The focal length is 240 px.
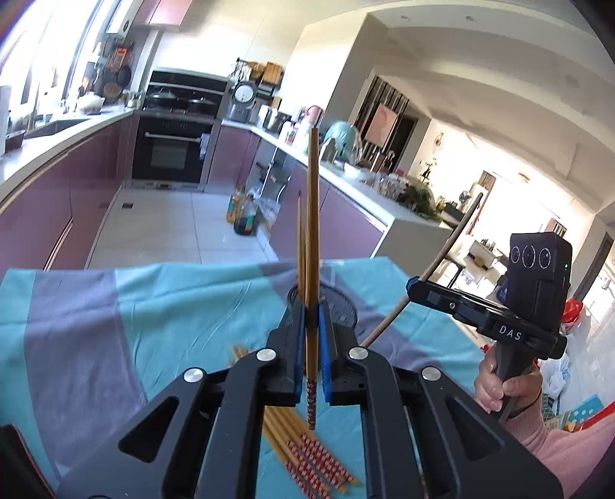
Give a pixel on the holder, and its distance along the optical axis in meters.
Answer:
(341,307), 0.408 meters

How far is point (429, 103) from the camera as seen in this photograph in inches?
133.45

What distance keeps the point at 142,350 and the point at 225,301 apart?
14.2cm

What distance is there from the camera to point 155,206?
1.725m

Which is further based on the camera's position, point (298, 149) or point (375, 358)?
point (298, 149)

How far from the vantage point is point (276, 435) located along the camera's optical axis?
182 millimetres

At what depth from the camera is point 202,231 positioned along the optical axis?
1.705 m

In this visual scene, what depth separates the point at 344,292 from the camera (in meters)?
0.449

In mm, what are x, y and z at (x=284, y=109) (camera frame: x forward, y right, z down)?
(2229, -276, -1496)

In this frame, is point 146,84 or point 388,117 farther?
point 388,117

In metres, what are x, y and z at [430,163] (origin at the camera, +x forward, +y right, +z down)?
(4.354, 2.576, -1.817)

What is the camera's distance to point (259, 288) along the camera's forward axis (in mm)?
366

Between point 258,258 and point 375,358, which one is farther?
point 258,258

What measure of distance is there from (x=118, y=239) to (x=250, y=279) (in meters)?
1.477

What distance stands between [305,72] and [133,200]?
6.757ft

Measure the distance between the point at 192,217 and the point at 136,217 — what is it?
49.8 cm

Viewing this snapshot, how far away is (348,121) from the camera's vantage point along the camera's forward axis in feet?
5.933

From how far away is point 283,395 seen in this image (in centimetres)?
6.4
